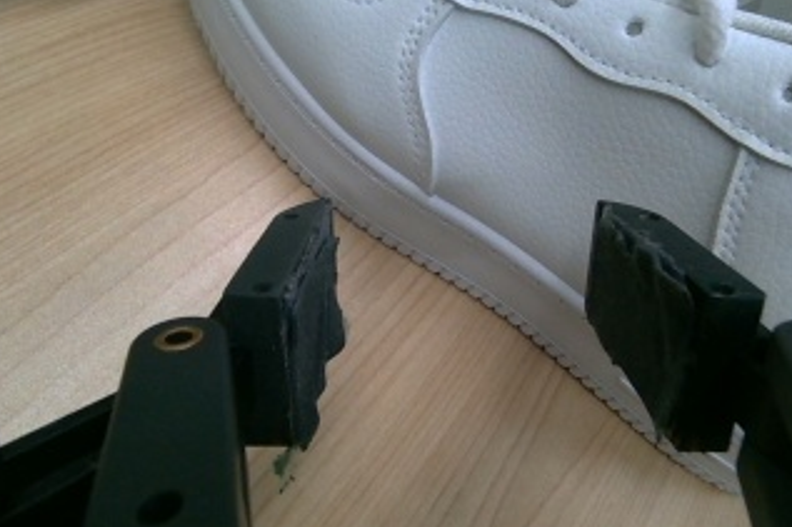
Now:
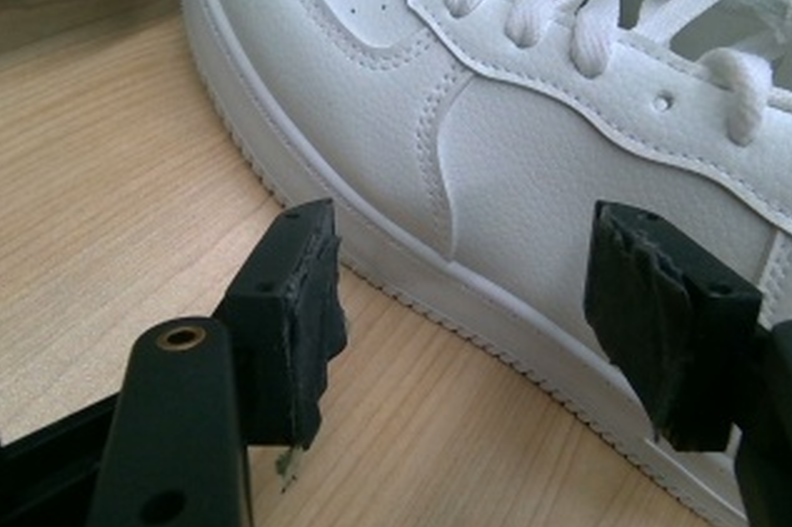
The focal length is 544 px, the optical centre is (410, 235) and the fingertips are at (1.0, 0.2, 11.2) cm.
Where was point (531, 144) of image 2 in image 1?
[508, 74]
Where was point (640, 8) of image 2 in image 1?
out of view
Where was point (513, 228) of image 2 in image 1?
[491, 159]
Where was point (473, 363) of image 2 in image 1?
[456, 305]
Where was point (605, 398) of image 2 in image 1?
[583, 340]
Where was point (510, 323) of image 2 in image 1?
[489, 259]
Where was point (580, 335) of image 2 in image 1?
[557, 270]
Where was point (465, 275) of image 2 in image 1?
[446, 210]
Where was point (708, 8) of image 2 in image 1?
out of view
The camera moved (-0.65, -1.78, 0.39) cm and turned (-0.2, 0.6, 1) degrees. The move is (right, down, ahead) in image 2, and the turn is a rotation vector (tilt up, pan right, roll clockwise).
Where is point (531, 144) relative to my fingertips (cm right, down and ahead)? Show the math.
Match in image 1: (508, 74)
Lens distortion: small
Without the rotation = (508, 74) rotated by (0.2, -0.6, -1) degrees = (499, 71)
Parallax in y = 71 - 144 = -73 px
Pixels from centre = 71 - 235 = -164 px
Depth = (focal length × move down - pixels from centre × move ahead) / parallax = (544 × (-1.78) - (-164) × 0.39) / (-73) = (-968.32 - (-63.96)) / (-73) = -904.36 / (-73) = 12.4 cm
Right of the camera = (x - centre x) × depth / focal length = (531 - 410) × 12.4 / 544 = 2.8 cm
Down from the camera = (y - centre y) × depth / focal length = (144 - 235) × 12.4 / 544 = -2.1 cm
From the fingertips = (right, down, depth) - fingertips = (2.8, -2.1, 12.4) - (1.0, 0.2, 11.2) = (1.8, -2.3, 1.2) cm
Between the fingers? no
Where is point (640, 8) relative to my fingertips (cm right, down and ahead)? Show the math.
Match in image 1: out of view, so can't triangulate
Depth by eye ≈ 12.9 cm
Right of the camera = (x - centre x) × depth / focal length = (640 - 410) × 12.9 / 544 = 5.5 cm
Down from the camera = (y - centre y) × depth / focal length = (8 - 235) × 12.9 / 544 = -5.4 cm
From the fingertips = (right, down, depth) - fingertips = (5.5, -5.4, 12.9) - (1.0, 0.2, 11.2) = (4.5, -5.6, 1.7) cm
Between the fingers? no
